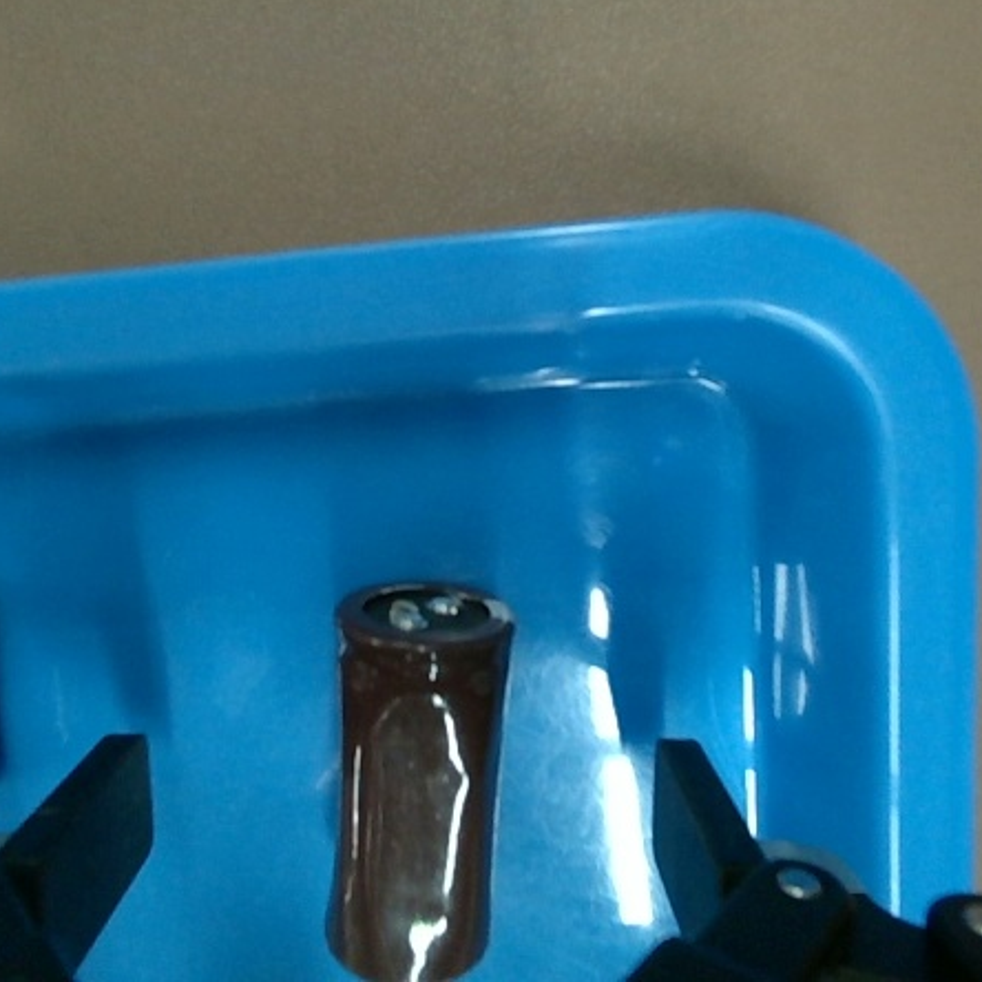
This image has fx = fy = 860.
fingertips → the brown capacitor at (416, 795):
33 millimetres
